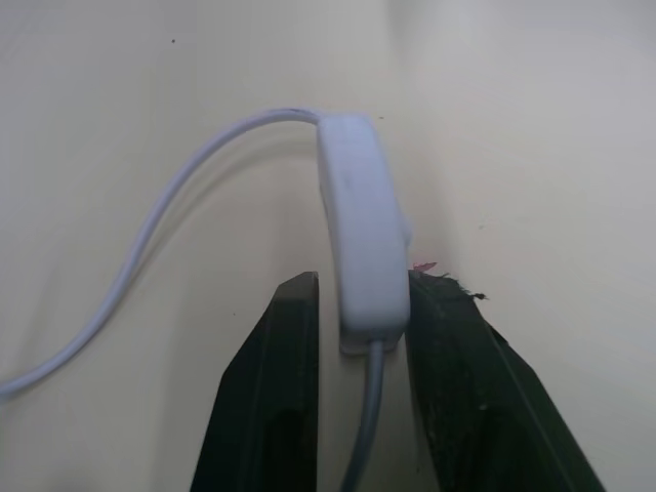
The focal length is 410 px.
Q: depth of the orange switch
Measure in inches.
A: I can't tell, because I don't see any orange switch.
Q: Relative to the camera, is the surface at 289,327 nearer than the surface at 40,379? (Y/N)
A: Y.
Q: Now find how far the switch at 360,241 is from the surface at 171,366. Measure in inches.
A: 2.6 in.
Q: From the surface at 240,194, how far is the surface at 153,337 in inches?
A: 2.0 in.
